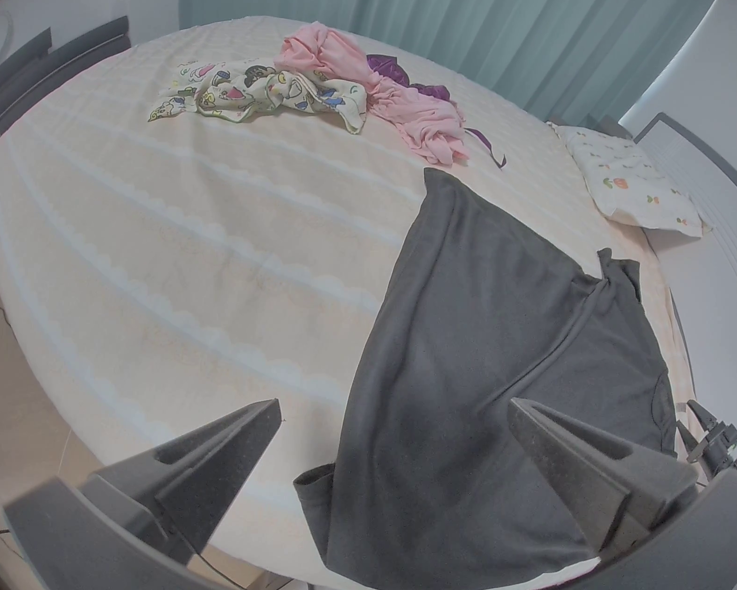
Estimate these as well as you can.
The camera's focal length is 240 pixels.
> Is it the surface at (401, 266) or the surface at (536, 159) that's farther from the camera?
The surface at (536, 159).
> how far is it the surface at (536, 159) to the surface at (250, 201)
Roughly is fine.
649 mm.
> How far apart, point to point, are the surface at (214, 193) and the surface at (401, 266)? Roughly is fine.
202 mm.
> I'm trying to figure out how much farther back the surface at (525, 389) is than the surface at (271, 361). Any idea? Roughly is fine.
29 mm.
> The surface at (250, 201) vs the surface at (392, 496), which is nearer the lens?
The surface at (392, 496).
